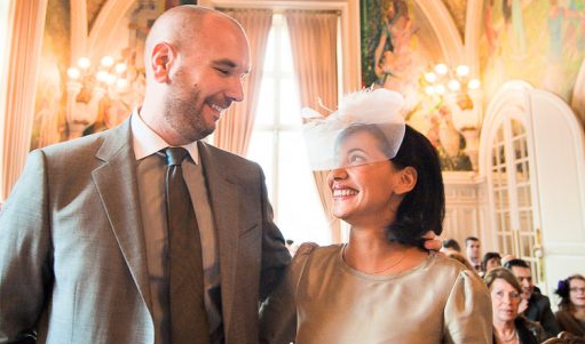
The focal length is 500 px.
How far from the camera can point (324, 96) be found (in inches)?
395

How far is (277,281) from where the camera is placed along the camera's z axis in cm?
166

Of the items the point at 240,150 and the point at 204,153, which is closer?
the point at 204,153

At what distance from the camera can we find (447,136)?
969 cm

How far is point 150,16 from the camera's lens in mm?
9672

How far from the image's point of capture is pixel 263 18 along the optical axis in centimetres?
1001

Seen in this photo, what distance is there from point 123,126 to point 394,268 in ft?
3.02

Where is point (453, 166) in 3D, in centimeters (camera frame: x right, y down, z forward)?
(306, -14, 953)

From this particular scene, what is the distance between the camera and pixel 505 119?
8.07 m

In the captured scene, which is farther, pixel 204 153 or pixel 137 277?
pixel 204 153

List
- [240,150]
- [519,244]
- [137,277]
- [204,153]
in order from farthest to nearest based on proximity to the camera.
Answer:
[240,150], [519,244], [204,153], [137,277]

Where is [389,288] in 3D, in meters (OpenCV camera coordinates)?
(0.29, 0.34, 1.51)

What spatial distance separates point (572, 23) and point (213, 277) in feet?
22.9

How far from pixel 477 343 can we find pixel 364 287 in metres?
0.34

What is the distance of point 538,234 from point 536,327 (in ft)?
12.4

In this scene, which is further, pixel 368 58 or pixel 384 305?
pixel 368 58

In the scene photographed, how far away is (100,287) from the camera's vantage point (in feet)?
4.13

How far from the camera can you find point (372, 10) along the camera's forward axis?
1005cm

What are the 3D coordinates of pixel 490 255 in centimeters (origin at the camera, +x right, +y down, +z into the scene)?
(264, 108, 683)

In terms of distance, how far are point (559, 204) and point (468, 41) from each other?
14.3 feet

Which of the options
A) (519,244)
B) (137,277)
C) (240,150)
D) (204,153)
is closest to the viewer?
(137,277)

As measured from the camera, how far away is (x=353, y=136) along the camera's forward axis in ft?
5.09

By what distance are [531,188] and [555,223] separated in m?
0.60
